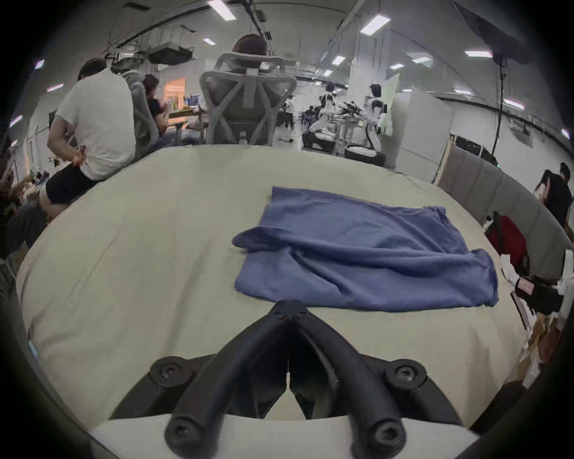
What distance is the surface at x=181, y=125 from the camera at? Tell me briefly.
It's roughly 42.0 in from the lens.
Is the surface at x=231, y=135 further back in the scene than the surface at x=359, y=272? Return a boolean.
true
need distance the surface at x=398, y=333 to the surface at x=359, y=272
Tell me briefly.
Somewhere around 4.2 in.
